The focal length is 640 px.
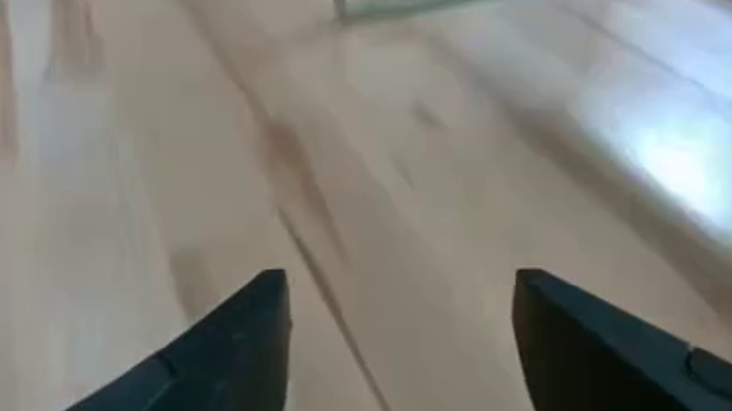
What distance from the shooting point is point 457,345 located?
0.664 feet

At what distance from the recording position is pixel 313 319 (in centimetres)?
20.7

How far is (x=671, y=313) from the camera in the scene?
0.706ft

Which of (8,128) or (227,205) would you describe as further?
(8,128)

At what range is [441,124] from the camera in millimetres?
294

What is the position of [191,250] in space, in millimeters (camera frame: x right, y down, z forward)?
(-62, 16, 227)

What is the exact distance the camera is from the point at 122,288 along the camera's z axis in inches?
8.39

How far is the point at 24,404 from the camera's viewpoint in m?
0.180

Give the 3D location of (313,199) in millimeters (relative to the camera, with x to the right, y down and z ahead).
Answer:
(-20, -2, 251)

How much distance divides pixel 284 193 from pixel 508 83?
0.138 m

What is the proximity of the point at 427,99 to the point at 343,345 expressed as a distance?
5.87 inches

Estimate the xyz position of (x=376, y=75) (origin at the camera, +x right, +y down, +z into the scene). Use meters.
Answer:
(0.005, -0.066, 0.323)

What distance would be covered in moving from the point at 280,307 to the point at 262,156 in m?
0.185

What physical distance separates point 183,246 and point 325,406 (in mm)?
82

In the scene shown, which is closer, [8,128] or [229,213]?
[229,213]

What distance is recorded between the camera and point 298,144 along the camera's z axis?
0.277 metres

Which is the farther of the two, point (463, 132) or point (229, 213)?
point (463, 132)

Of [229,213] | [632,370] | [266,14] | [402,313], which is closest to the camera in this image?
[632,370]

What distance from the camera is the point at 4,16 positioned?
35.7cm

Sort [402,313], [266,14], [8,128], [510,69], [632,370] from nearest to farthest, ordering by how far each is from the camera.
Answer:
[632,370], [402,313], [8,128], [510,69], [266,14]

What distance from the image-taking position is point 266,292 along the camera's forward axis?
94 mm

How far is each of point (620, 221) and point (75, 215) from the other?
0.208 meters
